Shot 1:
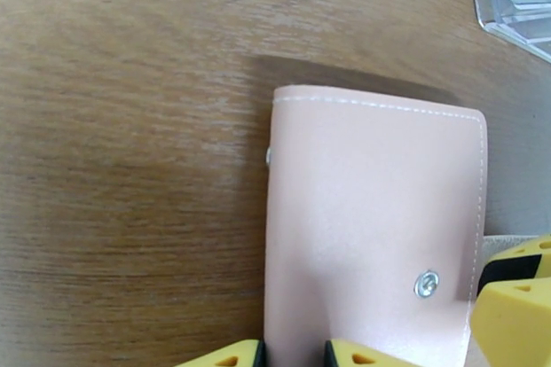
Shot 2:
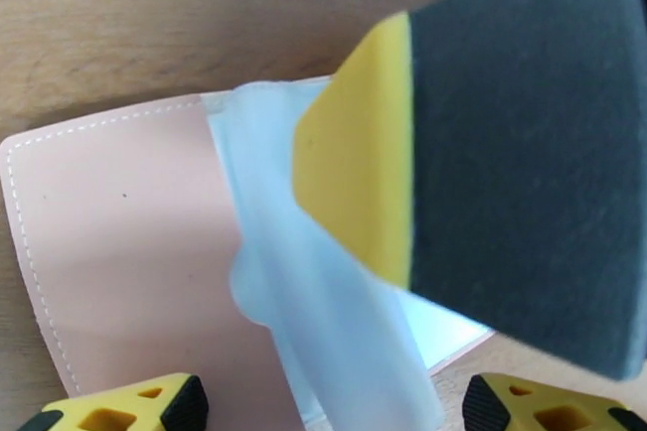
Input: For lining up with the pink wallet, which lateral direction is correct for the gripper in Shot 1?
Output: right
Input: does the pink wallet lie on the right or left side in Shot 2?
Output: left
